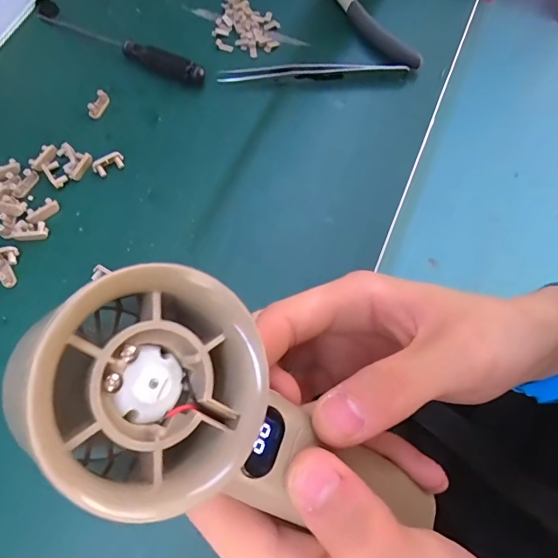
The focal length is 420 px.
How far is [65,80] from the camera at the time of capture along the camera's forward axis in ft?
0.955

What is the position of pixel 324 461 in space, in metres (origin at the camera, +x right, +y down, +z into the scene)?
(0.014, 0.056, 0.130)

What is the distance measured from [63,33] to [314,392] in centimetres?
30.3

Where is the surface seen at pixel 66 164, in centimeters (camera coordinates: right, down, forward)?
(-13.3, -7.2, 26.4)

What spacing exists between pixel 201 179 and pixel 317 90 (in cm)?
10.4

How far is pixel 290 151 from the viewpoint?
28.5 centimetres

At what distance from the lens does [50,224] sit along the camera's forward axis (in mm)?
254

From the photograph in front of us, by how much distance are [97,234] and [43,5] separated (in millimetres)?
191

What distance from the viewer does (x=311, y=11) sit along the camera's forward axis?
32.7cm

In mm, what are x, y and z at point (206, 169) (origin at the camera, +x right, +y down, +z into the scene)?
(-47, -70, 270)

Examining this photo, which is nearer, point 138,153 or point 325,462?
point 325,462

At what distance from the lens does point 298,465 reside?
129 mm

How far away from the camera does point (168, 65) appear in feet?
0.929

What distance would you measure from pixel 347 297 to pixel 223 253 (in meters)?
0.113

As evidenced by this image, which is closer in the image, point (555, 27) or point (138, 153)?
point (138, 153)

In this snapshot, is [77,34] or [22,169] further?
[77,34]

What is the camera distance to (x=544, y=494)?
295 mm

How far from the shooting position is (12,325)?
23.5 centimetres

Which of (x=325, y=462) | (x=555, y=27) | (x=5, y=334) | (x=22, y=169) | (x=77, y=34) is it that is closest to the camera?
(x=325, y=462)

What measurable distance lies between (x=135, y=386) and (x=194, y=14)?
305 millimetres

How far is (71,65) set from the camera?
29.3 cm

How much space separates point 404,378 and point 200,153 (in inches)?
7.86

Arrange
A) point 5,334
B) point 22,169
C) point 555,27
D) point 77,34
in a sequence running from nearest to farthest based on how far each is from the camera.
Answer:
point 5,334
point 22,169
point 77,34
point 555,27
